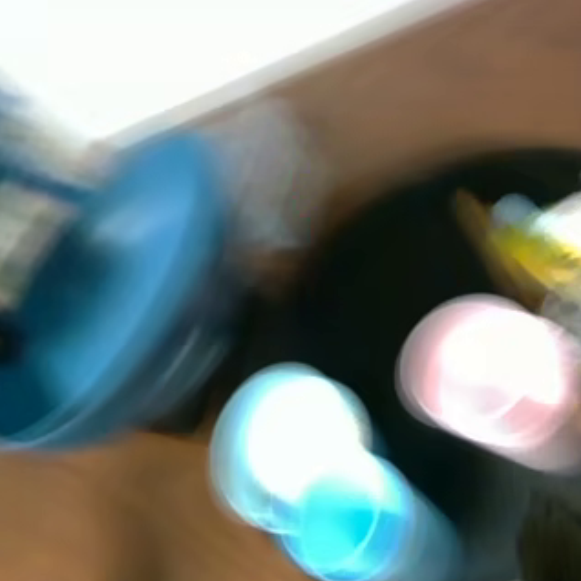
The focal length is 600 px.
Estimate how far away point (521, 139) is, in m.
0.468
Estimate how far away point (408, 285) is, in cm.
47.9
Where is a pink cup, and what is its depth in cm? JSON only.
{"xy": [488, 362], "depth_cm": 31.4}
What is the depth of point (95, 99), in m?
1.018
